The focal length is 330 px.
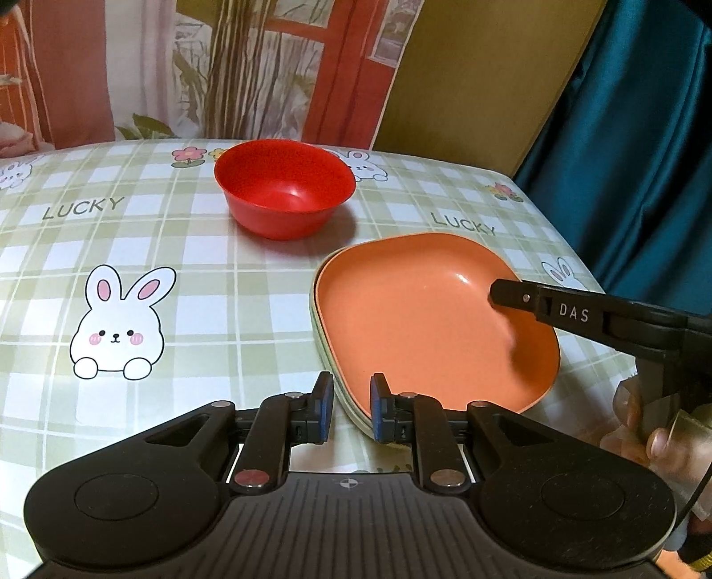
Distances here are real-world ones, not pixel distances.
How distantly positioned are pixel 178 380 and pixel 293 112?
14.14 inches

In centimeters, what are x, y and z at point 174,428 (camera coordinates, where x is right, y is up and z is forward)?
(-4.5, -3.3, 7.5)

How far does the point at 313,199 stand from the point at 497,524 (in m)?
0.28

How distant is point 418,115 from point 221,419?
46.9cm

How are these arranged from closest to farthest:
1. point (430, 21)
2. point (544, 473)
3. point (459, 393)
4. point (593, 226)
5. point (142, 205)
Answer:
point (544, 473) < point (459, 393) < point (142, 205) < point (430, 21) < point (593, 226)

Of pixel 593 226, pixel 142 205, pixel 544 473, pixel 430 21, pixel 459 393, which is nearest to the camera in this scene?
pixel 544 473

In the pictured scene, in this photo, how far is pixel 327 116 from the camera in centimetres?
39.5

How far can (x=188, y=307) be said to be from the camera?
195mm

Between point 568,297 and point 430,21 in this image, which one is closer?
point 568,297

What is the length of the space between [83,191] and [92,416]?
8.82 inches

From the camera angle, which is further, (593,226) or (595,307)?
(593,226)

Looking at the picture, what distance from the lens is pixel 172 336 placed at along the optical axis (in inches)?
7.03

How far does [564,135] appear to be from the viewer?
43.7cm

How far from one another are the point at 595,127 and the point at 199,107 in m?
0.60

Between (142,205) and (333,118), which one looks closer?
(142,205)

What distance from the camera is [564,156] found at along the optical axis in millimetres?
450

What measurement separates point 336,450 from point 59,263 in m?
0.23

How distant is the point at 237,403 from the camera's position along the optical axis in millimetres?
165

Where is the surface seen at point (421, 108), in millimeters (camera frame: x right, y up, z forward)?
(105, 270, 414)

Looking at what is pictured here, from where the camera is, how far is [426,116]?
425 mm

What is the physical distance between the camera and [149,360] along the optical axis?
16.5 centimetres

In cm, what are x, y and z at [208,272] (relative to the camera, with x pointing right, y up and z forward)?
(-9.4, 1.9, 21.7)

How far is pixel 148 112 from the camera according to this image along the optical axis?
0.32 m
